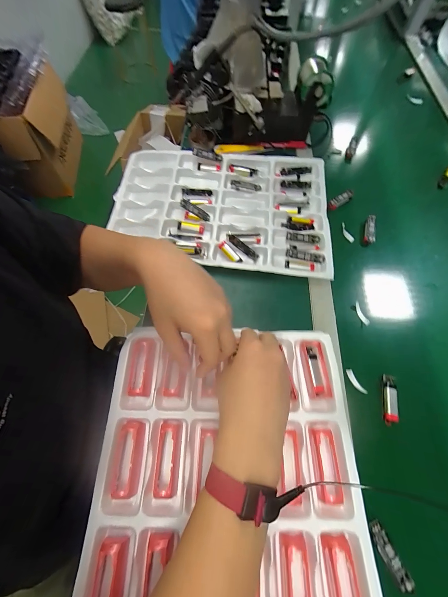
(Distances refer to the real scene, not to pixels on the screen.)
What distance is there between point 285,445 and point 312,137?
698 millimetres

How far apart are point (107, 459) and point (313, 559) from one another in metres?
0.262

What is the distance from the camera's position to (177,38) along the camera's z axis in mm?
1539

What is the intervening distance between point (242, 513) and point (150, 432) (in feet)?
0.560

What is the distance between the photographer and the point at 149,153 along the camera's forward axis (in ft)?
1.990

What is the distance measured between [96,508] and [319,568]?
258 mm

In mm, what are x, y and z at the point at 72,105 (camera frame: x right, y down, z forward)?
(-1248, -1585, 2024)

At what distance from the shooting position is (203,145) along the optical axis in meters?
0.618

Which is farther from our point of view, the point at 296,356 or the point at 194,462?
the point at 296,356

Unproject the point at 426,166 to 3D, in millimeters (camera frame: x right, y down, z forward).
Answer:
(840, -549, 1042)

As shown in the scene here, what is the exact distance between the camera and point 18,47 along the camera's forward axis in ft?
4.394

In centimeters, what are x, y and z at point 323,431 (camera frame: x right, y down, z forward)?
(12.8, 17.1, 31.5)

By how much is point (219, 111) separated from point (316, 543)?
0.789 m

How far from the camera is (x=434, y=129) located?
3.177 feet

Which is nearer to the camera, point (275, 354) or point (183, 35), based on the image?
point (275, 354)

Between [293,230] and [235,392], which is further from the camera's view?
[293,230]

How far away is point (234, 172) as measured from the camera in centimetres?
57.4

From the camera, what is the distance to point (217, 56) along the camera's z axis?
0.477 metres

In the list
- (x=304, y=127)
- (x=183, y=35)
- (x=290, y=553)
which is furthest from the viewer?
(x=183, y=35)

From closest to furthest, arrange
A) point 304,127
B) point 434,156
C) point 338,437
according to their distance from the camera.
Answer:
point 338,437
point 304,127
point 434,156

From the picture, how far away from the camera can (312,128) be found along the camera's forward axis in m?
0.624

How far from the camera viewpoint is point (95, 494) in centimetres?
28.8

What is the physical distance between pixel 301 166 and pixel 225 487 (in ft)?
2.006
